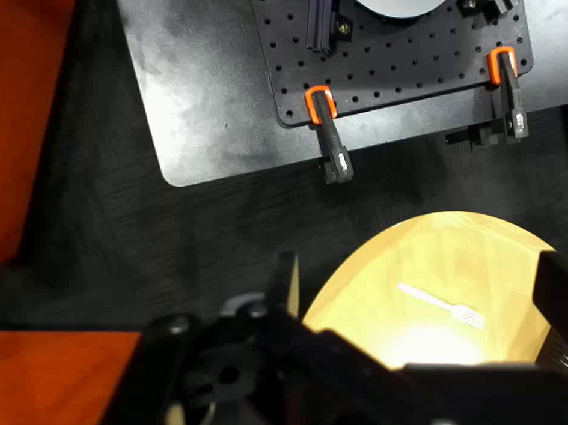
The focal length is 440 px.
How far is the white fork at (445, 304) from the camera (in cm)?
78.4
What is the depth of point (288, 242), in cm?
124.3
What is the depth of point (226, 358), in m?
0.112
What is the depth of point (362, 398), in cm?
7.9
